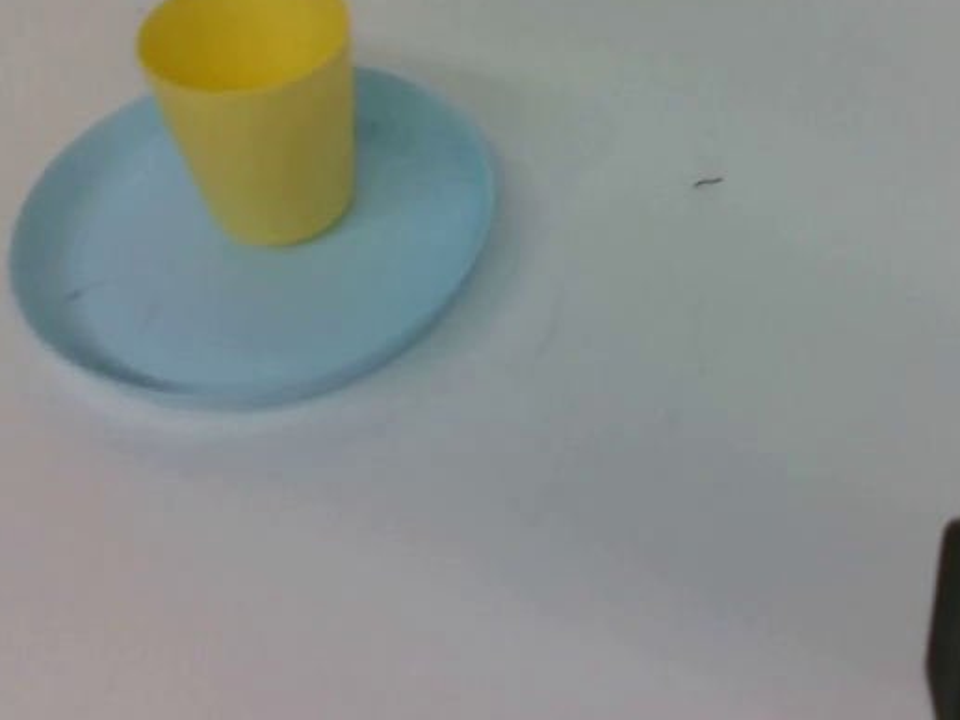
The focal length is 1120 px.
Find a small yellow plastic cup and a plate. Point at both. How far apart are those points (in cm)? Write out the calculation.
Small yellow plastic cup: pixel (242, 52), depth ≈ 43.9 cm
Plate: pixel (127, 279), depth ≈ 44.7 cm
Difference in the image plane ≈ 10.0 cm
Depth difference = 44.7 − 43.9 = 0.8 cm
Straight-line distance = √(difference in the image plane² + depth difference²) = √(10.0² + 0.8²) = 10.0 cm
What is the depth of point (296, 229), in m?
0.45
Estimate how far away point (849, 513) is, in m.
0.37
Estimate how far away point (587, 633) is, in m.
0.35
